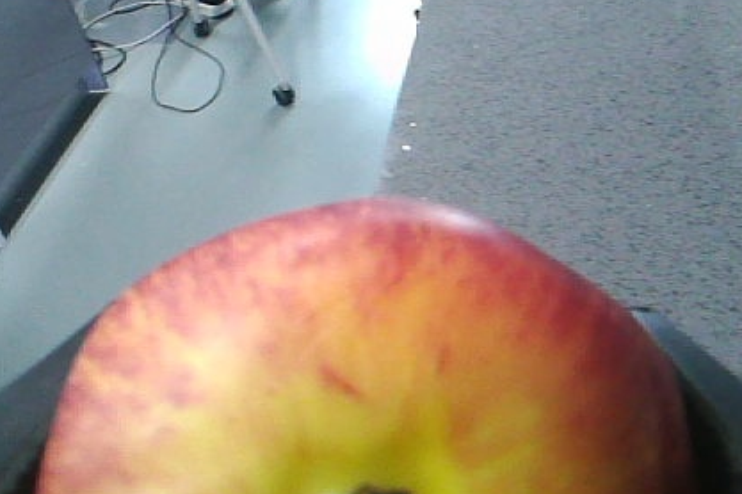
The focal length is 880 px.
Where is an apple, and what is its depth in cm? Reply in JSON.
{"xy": [362, 398], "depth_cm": 7.9}
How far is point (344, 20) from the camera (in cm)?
257.9
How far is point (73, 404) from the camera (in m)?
0.084
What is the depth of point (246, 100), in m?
2.341
